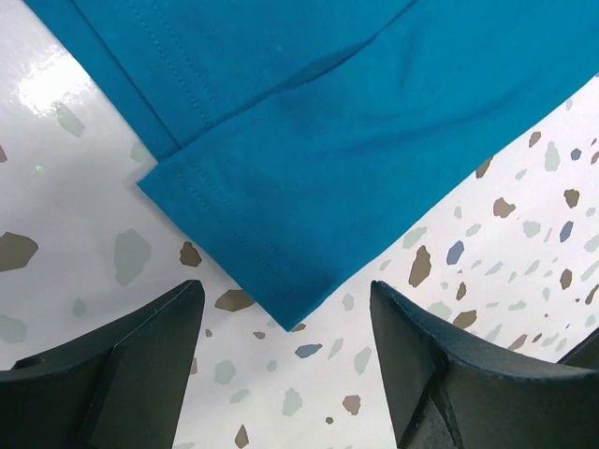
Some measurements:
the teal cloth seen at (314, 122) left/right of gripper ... right
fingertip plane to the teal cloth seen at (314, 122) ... 6 cm
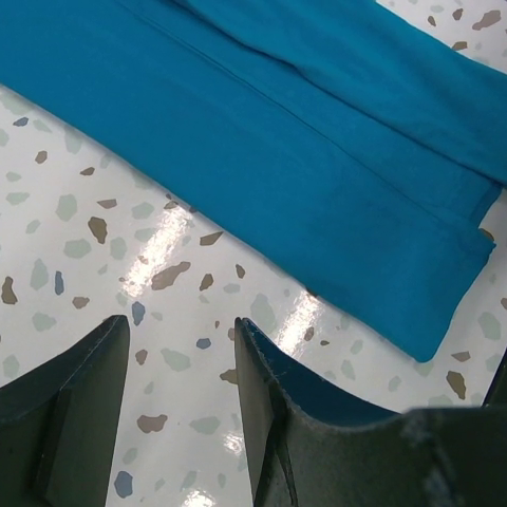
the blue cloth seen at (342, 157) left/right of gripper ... right
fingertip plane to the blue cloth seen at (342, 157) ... 18 cm
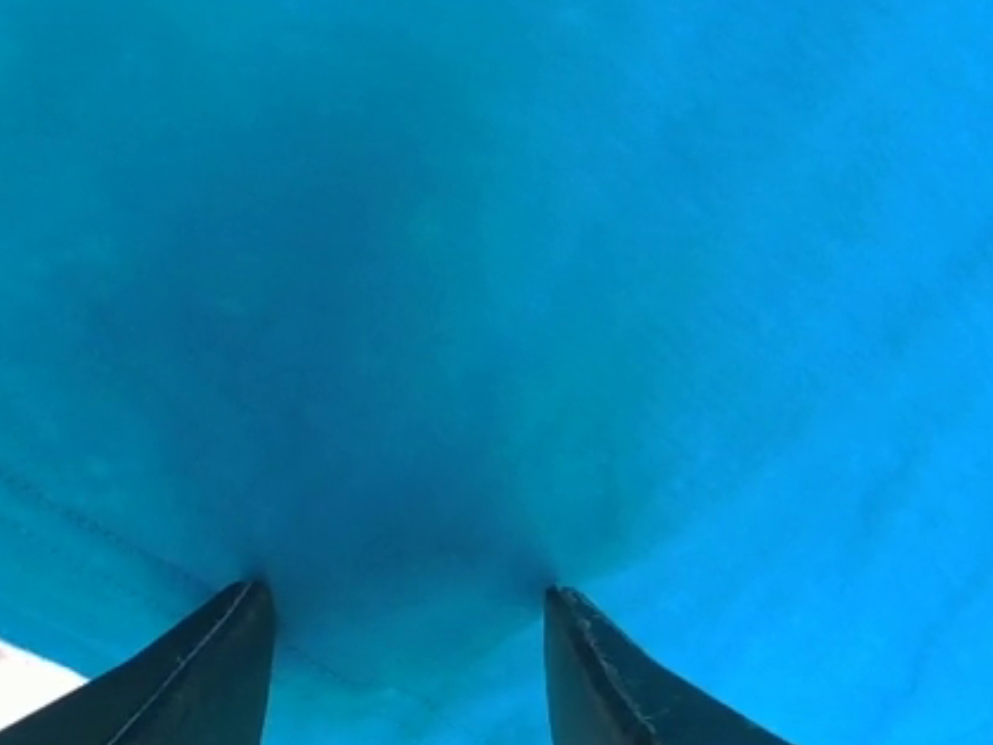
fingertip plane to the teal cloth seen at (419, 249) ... 2 cm
